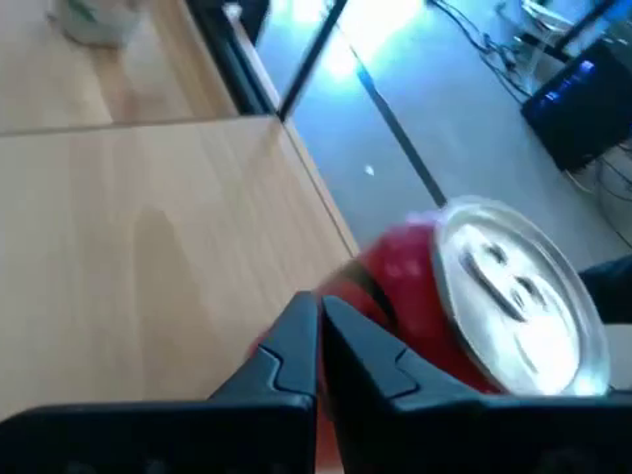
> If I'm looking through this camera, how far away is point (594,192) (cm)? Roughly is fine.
about 247 cm
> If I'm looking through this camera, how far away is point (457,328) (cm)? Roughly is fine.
about 10 cm
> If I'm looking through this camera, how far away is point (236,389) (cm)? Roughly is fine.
about 6 cm
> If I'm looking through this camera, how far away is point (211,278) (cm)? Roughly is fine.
about 21 cm
